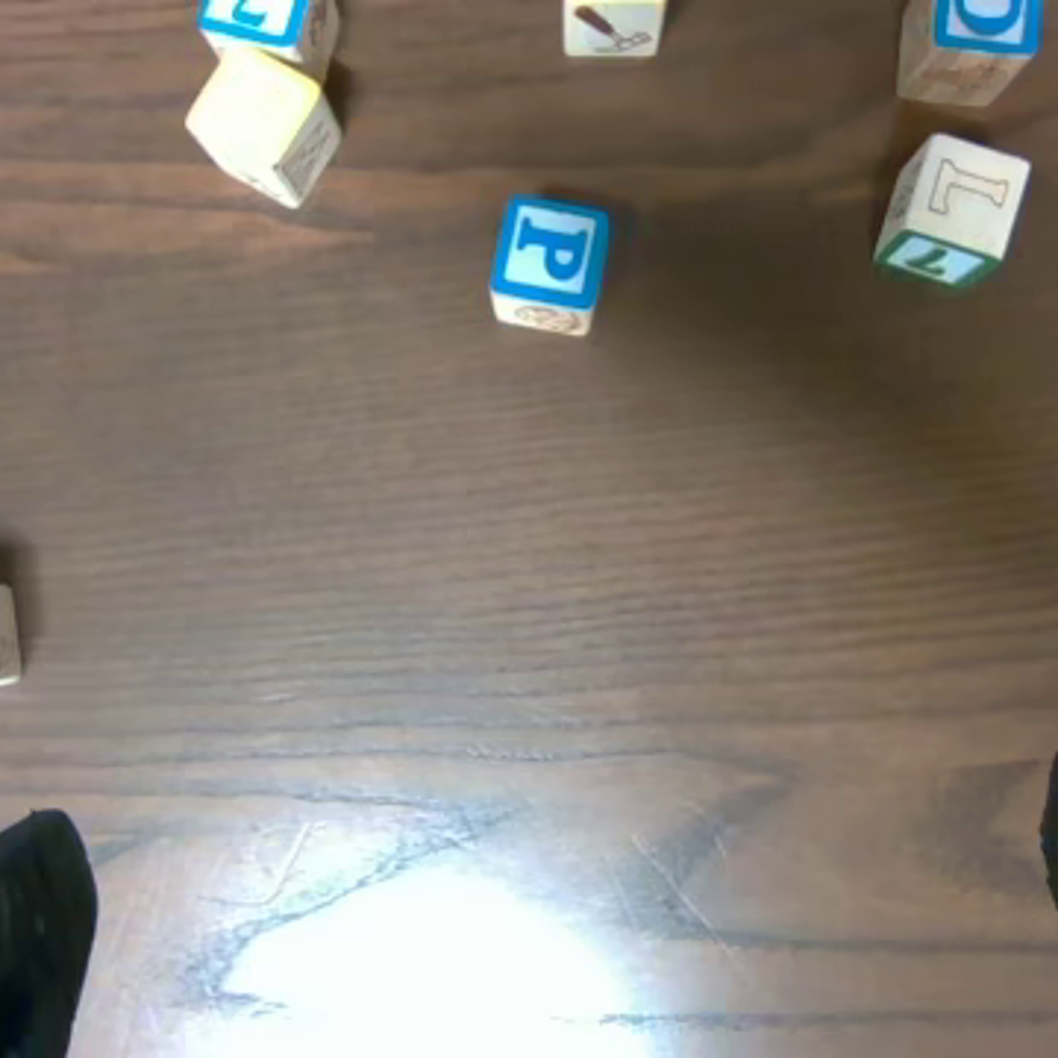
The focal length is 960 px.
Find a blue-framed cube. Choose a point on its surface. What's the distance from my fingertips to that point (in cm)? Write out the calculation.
Where the fingertips would meet: at (550, 874), depth ≈ 9.5 cm
Blue-framed cube: at (556, 233), depth ≈ 27.3 cm
Ahead = object depth - fingertip depth = 27.3 - 9.5 = 17.8 cm
Right of the fingertips ≈ 0.2 cm
Down from the fingertips ≈ -11.8 cm
Total distance = sqrt(ahead^2 + right^2 + down^2) = sqrt(17.8^2 + 0.2^2 + (-11.8)^2) = 21.4 cm
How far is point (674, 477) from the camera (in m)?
0.30
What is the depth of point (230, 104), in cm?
27.5
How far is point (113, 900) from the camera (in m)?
0.29
